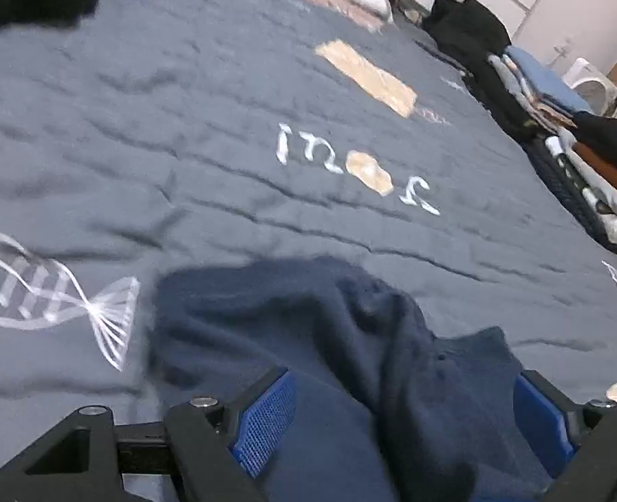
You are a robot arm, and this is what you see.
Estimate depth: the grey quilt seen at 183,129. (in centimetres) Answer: 39.9 centimetres
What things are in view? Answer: Quilted bedspread, navy cloth, folded clothes, gripper fingers
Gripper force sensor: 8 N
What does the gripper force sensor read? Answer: The gripper force sensor reads 8 N.
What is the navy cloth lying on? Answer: The navy cloth is lying on a grey quilted bedspread.
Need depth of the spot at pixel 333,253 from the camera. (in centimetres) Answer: 38.0 centimetres
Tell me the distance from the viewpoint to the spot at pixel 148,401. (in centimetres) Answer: 21.9 centimetres
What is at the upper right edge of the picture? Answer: It is a pile of folded clothes.
